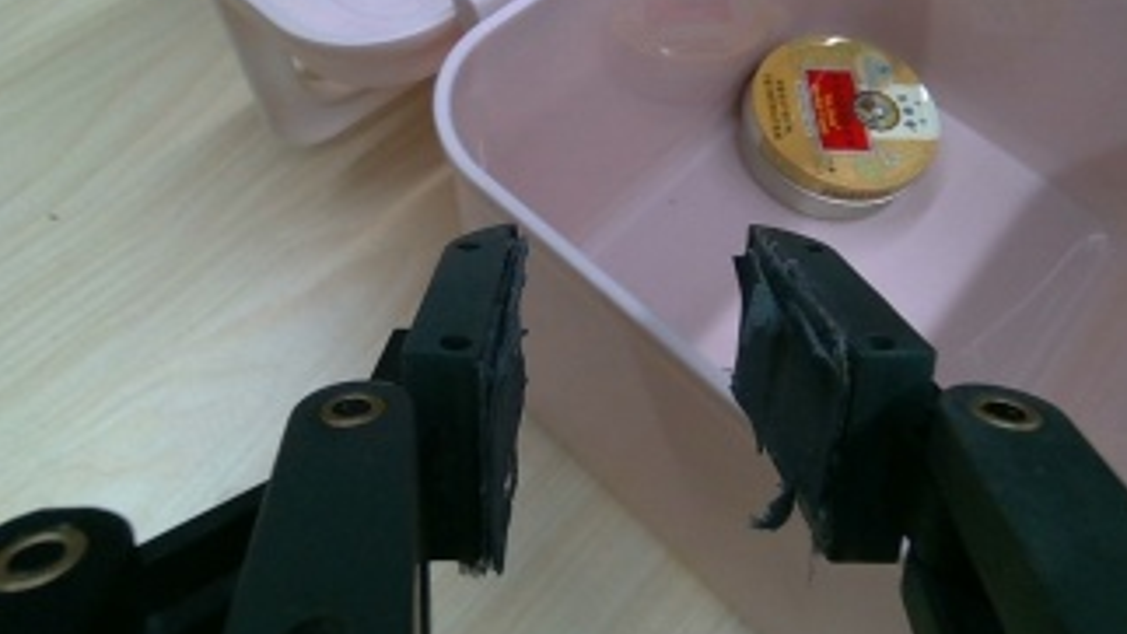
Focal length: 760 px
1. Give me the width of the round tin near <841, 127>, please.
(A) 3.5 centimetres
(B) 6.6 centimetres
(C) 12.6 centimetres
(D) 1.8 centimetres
(B) 6.6 centimetres
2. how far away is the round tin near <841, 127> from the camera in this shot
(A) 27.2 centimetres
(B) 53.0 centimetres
(A) 27.2 centimetres
